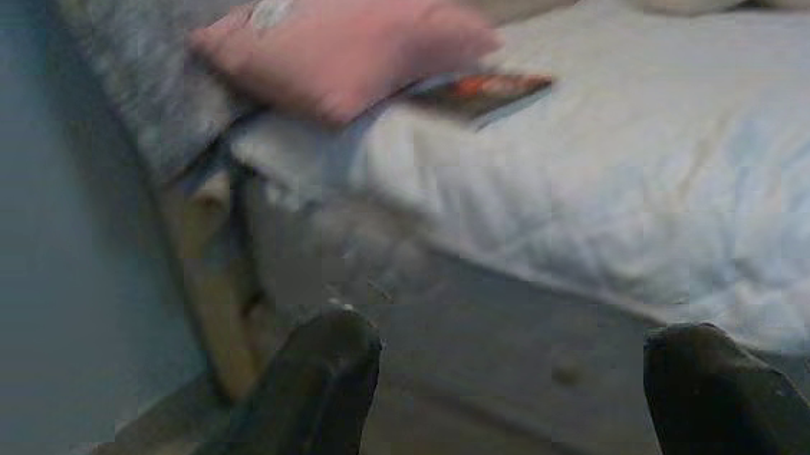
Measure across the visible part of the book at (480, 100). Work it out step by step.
Physical size ≈ 16.8 cm
Edges: (410, 100), (534, 100)
Size in pixels = 534 - 410 = 124 px
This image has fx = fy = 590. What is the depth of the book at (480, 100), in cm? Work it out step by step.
Depth = focal length * physical size / size in pixels = 590 * 16.8 / 124 = 79.9 cm
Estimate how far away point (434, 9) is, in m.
0.814
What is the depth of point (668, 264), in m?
0.518
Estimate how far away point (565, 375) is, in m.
0.621
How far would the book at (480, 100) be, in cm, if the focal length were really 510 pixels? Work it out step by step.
Depth = focal length * physical size / size in pixels = 510 * 16.8 / 124 = 69.1 cm
